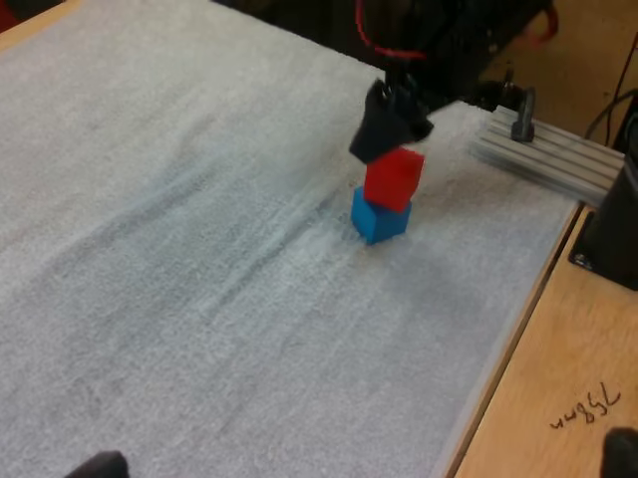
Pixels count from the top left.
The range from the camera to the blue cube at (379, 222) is 56.4cm.
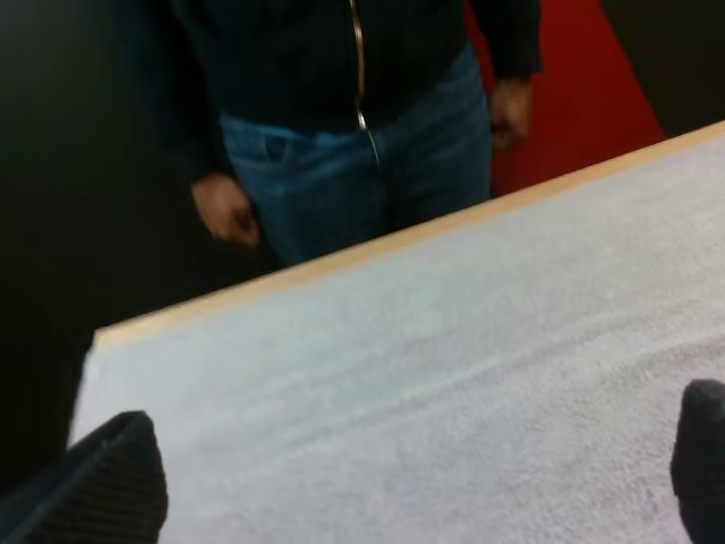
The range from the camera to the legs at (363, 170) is 86.2cm.
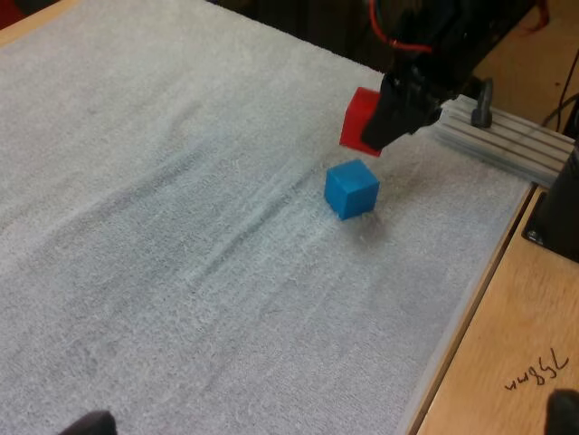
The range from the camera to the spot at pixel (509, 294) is 53.4cm.
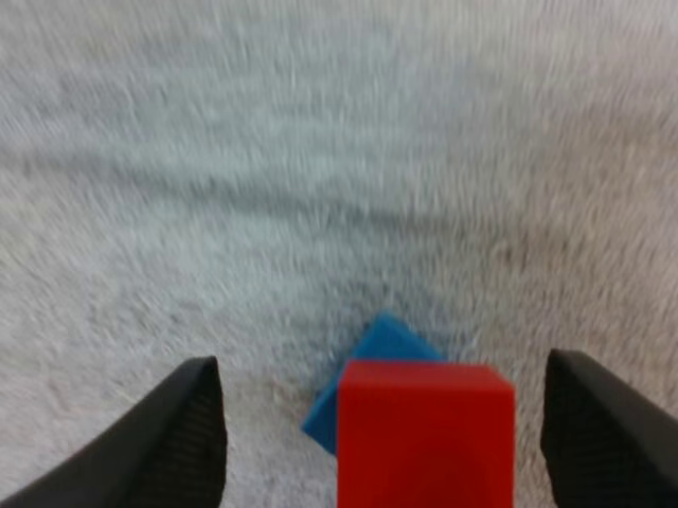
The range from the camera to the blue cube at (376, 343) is 18.3cm.
